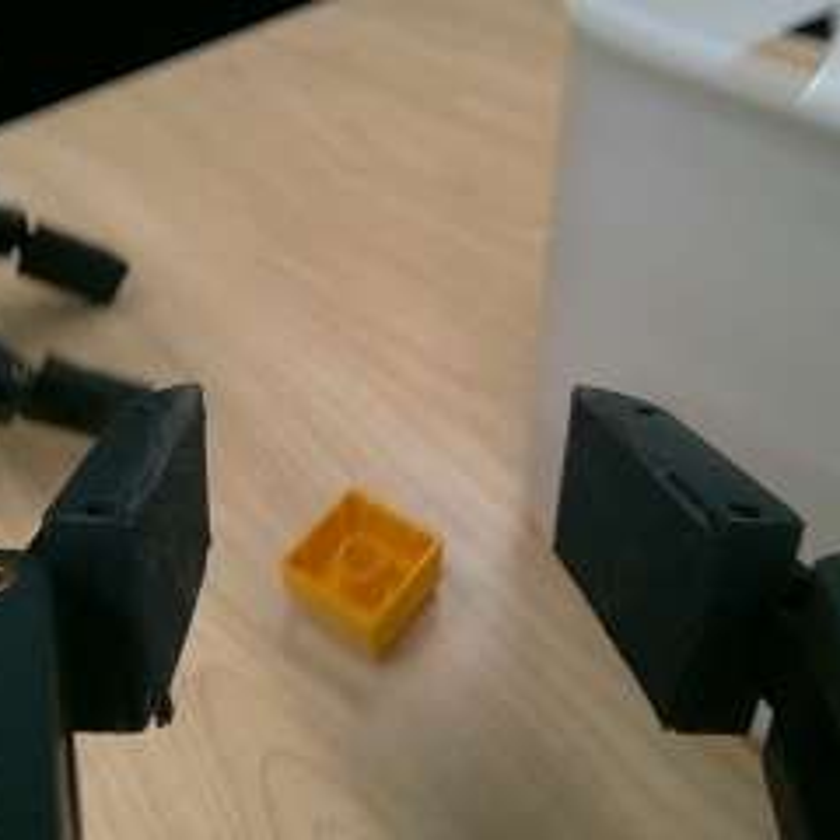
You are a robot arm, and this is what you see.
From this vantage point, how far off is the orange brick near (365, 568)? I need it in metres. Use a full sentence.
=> The orange brick near (365, 568) is at a depth of 0.207 m.
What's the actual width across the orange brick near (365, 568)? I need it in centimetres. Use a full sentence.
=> The span of the orange brick near (365, 568) from edge to edge is 3.5 cm.
